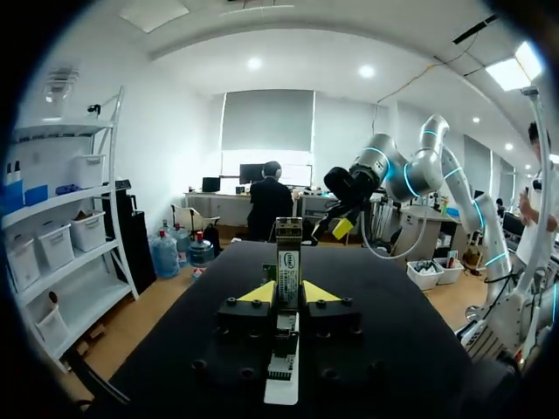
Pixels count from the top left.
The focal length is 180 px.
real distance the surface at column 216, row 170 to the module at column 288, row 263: 3.46 meters
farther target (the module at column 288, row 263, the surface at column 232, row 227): the surface at column 232, row 227
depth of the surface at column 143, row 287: 1.23 meters
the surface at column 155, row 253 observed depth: 1.47 meters
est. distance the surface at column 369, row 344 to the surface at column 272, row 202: 1.73 meters
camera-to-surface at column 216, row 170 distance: 3.18 meters
